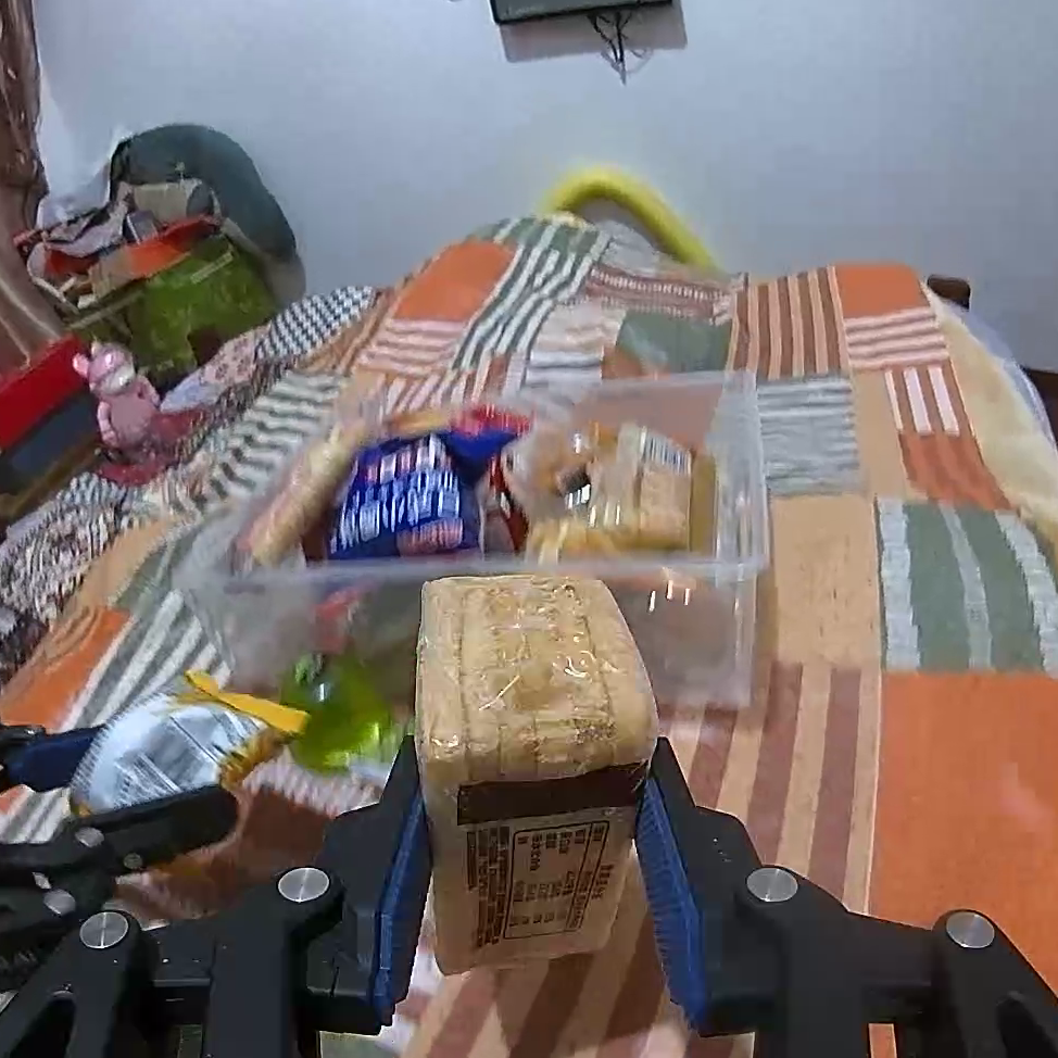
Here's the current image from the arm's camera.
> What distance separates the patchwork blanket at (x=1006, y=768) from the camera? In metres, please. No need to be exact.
0.19 m
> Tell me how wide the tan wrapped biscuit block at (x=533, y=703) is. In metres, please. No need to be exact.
0.03 m
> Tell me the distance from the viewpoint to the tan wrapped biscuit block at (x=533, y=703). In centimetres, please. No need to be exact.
10 cm
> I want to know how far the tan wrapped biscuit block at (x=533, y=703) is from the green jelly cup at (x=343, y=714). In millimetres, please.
184 mm
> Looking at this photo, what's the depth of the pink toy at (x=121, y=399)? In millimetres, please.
996 mm
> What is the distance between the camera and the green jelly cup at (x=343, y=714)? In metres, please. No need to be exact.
0.26 m
